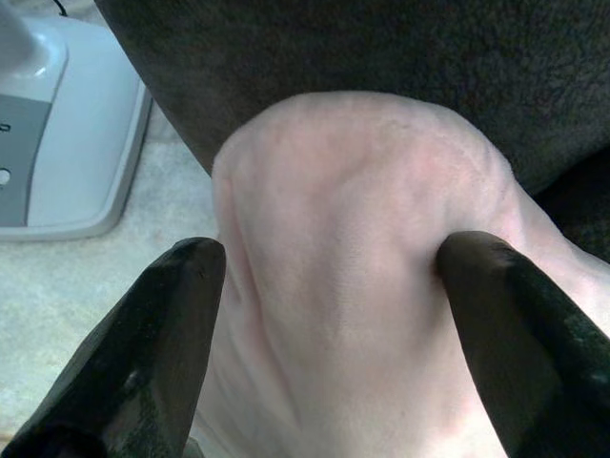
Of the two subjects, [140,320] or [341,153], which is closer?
[140,320]

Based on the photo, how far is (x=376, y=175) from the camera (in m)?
0.09

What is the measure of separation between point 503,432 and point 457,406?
2.9 cm

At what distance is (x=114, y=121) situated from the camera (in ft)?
1.26

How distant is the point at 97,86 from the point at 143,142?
6.7 cm

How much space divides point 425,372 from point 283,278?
1.75 inches

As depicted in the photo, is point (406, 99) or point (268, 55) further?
point (268, 55)

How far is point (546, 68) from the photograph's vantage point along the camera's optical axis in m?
0.11

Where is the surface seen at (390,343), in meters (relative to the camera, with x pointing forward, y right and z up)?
(0.097, 0.022, -0.029)

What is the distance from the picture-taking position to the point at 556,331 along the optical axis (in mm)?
61

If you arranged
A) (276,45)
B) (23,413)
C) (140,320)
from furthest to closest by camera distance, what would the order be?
(23,413) > (276,45) > (140,320)

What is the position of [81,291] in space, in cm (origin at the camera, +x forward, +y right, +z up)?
(36.5, -21.1, -6.0)

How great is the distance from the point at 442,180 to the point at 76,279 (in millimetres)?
375

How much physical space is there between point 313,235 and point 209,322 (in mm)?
32

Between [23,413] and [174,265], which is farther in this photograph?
[23,413]

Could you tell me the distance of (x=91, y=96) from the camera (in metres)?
0.38

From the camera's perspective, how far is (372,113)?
95 millimetres

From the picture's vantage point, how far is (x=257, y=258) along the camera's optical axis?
103 mm

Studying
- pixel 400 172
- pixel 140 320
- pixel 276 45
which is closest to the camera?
pixel 140 320

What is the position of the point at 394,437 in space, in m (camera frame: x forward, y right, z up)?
(0.100, 0.024, -0.055)

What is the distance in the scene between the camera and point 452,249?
9.2 cm

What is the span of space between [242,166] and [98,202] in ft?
1.03

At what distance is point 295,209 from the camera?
0.10 meters
